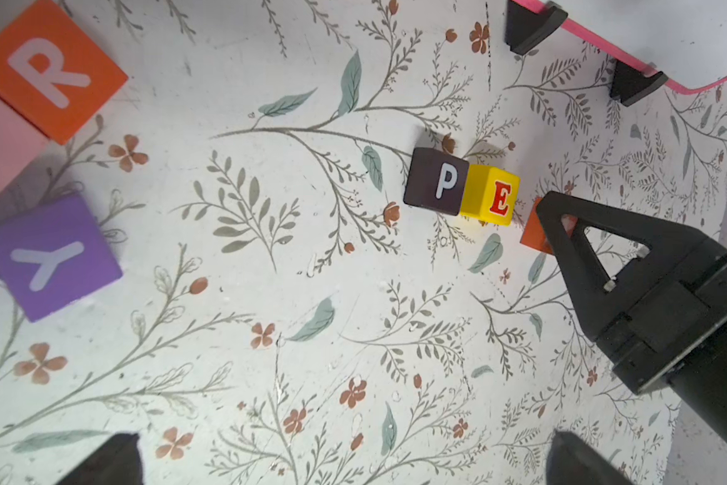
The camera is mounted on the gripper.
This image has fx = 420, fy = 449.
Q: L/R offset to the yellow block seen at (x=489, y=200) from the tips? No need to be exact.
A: right by 8 cm
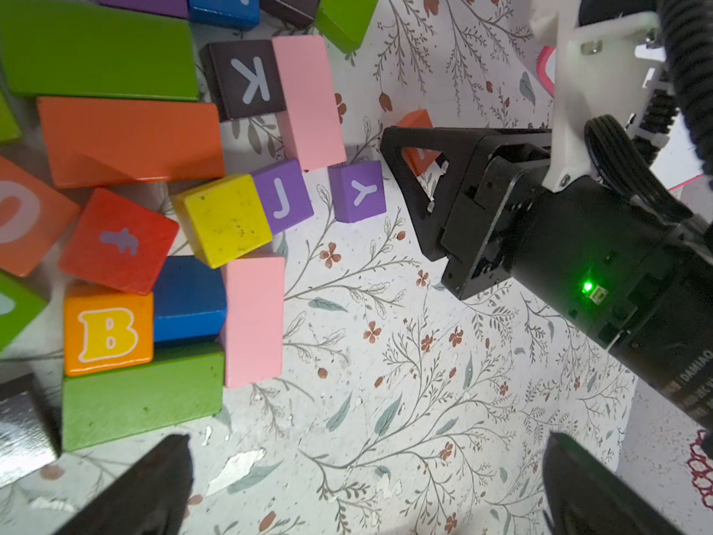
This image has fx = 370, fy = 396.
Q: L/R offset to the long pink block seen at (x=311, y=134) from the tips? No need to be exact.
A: left by 3 cm
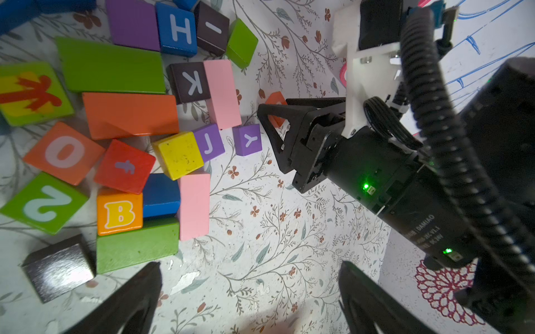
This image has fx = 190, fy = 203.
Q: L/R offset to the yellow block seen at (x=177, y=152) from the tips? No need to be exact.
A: left by 6 cm
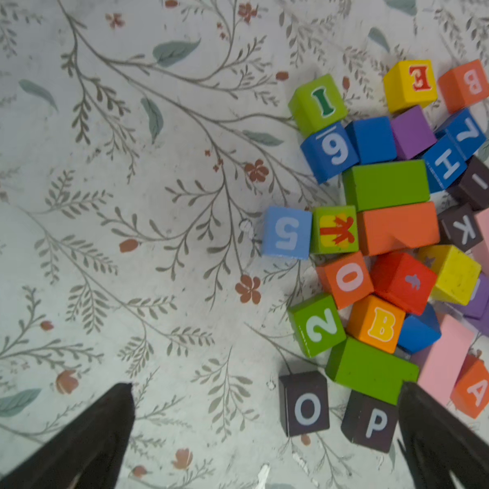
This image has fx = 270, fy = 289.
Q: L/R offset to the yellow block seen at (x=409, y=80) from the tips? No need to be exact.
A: right by 10 cm
